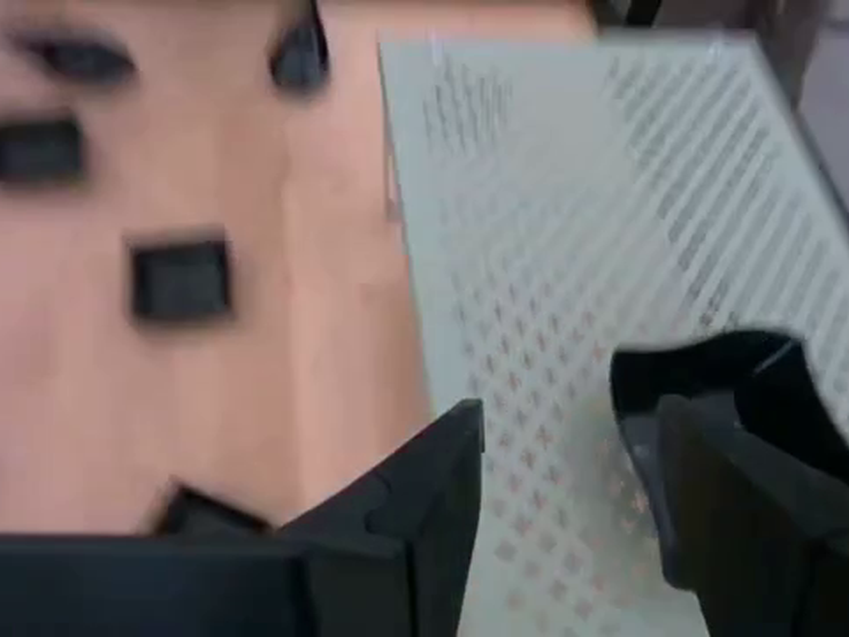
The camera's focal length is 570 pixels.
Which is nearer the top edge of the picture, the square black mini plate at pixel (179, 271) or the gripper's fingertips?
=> The square black mini plate at pixel (179, 271) is closer to the top edge than the gripper's fingertips.
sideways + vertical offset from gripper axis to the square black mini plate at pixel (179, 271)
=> The gripper should go 23.0 cm left and 4.5 cm down.
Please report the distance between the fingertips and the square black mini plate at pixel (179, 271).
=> That's about 35.8 cm.
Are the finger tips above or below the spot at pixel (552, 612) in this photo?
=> In the photo, the finger tips are above the spot at pixel (552, 612).
